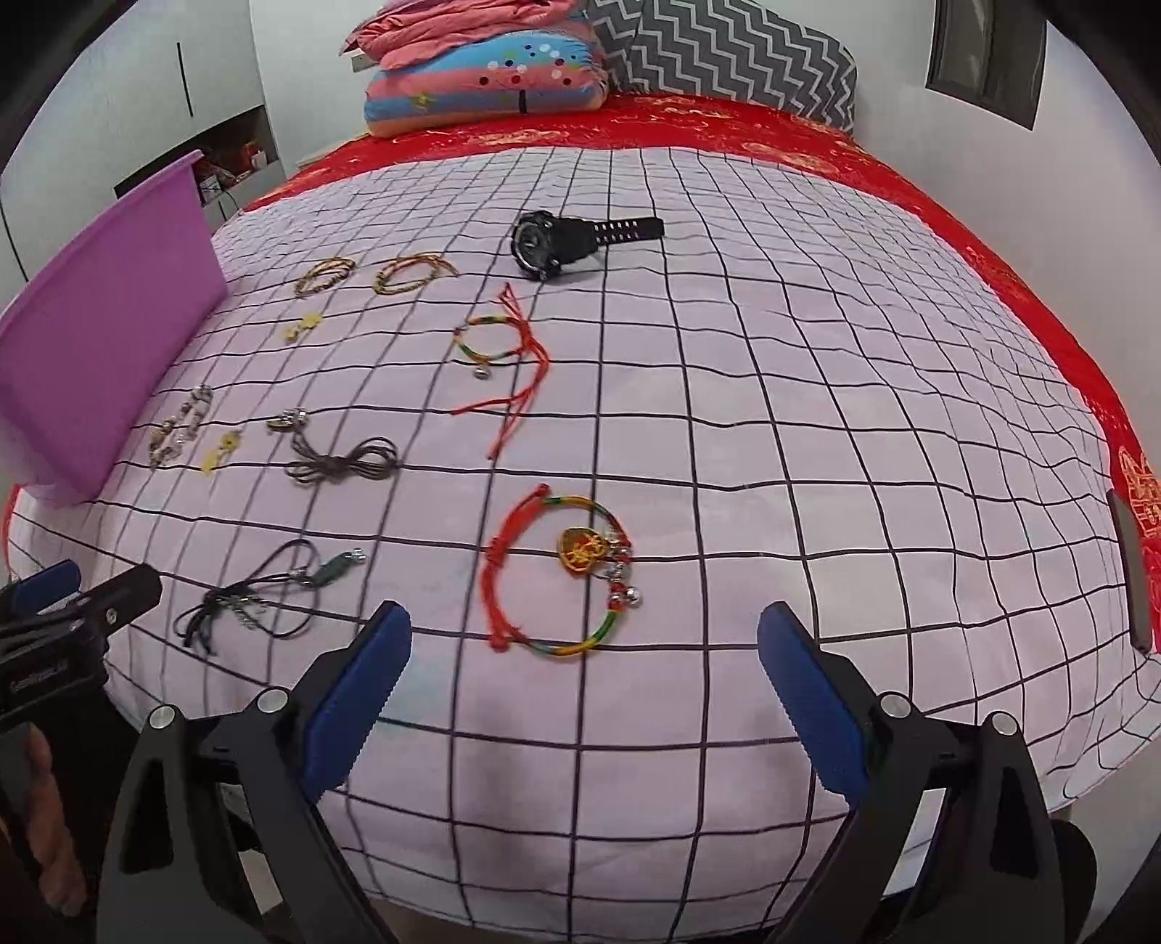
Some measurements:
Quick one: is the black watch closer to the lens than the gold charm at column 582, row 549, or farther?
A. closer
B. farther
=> B
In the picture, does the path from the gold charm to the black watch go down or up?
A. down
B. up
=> B
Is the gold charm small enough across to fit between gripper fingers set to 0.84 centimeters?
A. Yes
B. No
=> B
